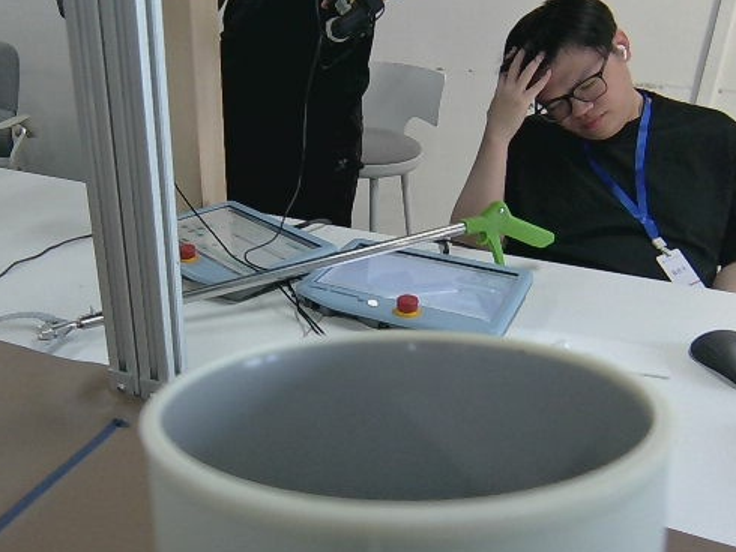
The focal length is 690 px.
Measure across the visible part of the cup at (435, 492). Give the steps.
Physical size ~ 8.6 cm
Edge pixels: (150, 492), (664, 492)
Size in pixels = 664 - 150 = 514 px
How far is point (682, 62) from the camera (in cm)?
206.0
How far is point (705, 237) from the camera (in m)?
1.253
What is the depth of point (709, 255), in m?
1.260
